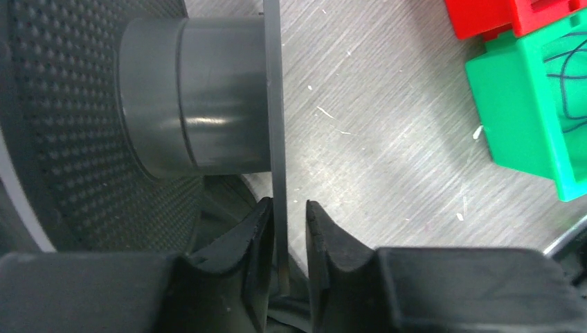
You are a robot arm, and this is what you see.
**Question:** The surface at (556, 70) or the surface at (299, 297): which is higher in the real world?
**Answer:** the surface at (299, 297)

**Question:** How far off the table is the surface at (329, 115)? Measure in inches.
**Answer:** 0.0 in

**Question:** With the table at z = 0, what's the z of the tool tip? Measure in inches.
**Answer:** 5.0 in

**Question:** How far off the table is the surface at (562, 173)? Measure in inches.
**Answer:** 3.2 in

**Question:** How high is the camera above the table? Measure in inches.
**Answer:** 10.6 in

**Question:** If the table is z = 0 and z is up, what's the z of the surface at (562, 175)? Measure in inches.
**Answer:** 3.2 in

